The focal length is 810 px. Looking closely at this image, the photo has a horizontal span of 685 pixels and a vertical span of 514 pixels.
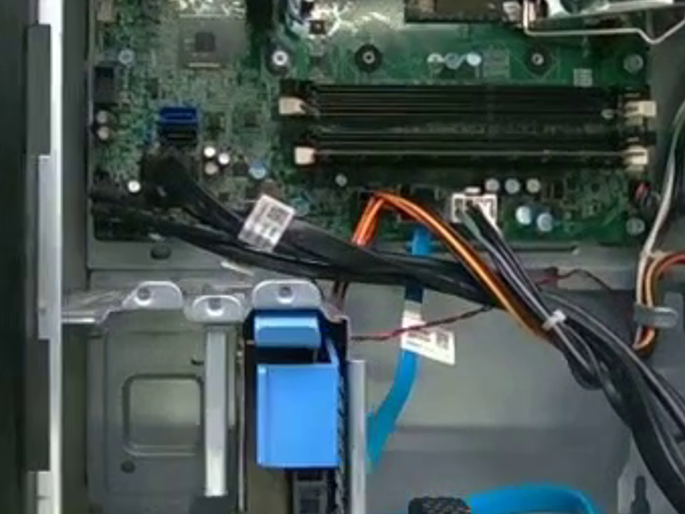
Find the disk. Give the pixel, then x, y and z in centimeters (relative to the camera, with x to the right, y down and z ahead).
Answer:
(298,419), at (-1.2, 4.1, 20.7)

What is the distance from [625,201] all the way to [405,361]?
5.33 inches

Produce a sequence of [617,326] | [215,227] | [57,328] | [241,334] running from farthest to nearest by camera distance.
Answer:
[617,326], [215,227], [241,334], [57,328]

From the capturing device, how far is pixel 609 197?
36.3 centimetres

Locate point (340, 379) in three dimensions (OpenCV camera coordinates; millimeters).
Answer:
(-1, 32, 216)

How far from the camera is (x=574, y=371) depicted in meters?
0.307

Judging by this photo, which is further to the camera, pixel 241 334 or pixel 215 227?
pixel 215 227

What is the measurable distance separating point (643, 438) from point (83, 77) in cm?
25.0

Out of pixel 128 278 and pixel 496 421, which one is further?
pixel 496 421

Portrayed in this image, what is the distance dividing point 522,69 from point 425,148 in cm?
6.0

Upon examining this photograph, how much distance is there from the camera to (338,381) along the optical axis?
0.213 m

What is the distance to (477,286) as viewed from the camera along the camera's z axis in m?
0.306

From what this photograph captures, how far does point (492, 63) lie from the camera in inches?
13.99

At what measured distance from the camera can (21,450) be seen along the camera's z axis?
18.4cm

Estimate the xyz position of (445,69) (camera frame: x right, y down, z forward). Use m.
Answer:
(0.045, -0.082, 0.353)

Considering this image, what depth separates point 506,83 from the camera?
0.356 meters

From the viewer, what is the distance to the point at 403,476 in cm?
37.2

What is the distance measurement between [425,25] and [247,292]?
7.53 inches
